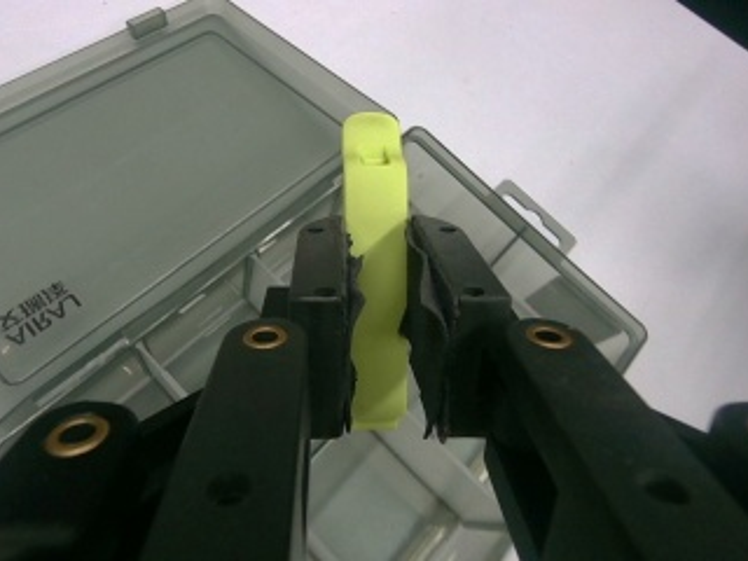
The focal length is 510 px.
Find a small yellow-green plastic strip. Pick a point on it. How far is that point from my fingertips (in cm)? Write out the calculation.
Where the fingertips would meet: at (387, 309), depth ≈ 11.2 cm
Small yellow-green plastic strip: at (377, 206), depth ≈ 9.1 cm
Forward = object depth − fingertip depth = 9.1 − 11.2 = -2.1 cm
Right of the fingertips ≈ -0.4 cm
Down from the fingertips ≈ -2.0 cm
Total distance = √(forward² + right² + down²) = √((-2.1)² + (-0.4)² + (-2.0)²) = 2.9 cm
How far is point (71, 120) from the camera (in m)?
0.23
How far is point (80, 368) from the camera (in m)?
0.16
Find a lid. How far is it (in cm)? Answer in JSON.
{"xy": [50, 202], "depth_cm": 20.7}
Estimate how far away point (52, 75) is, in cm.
23.0
